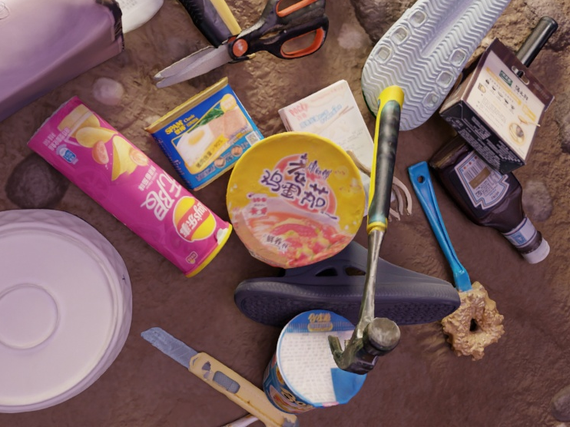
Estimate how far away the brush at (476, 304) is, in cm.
87.4
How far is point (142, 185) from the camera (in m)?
0.688
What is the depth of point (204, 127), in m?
0.732
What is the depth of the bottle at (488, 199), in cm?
89.1
